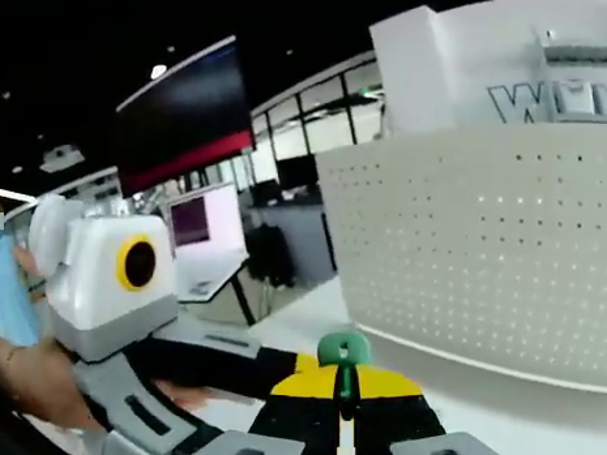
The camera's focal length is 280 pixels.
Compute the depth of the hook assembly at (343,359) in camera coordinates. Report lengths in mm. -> 116 millimetres.
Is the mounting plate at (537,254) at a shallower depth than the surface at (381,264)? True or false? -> True.
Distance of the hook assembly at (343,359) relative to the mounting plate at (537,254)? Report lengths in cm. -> 28.9 centimetres.
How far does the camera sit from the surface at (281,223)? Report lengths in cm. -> 274.0 centimetres.
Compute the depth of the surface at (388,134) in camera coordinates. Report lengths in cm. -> 262.0 centimetres.
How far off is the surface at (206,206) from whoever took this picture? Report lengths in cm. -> 90.4 centimetres.
